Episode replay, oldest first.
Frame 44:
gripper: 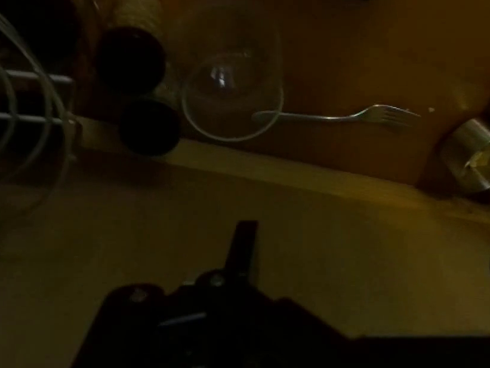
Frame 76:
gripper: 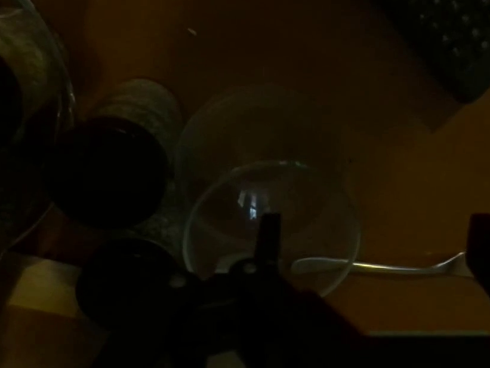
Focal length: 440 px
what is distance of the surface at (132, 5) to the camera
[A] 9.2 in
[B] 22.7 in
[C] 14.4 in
A
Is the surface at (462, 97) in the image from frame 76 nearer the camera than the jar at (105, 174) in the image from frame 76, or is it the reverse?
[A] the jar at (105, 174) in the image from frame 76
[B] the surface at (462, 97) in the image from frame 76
A
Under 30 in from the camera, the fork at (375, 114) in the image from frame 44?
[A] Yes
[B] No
A
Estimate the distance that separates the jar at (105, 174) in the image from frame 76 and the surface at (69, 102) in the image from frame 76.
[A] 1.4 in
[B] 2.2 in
B
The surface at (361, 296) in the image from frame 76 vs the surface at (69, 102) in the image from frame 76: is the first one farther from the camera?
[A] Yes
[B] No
A
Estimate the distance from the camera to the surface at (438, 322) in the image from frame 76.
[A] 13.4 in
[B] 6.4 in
A
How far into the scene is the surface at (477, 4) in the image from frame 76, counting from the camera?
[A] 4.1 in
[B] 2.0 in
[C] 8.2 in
C
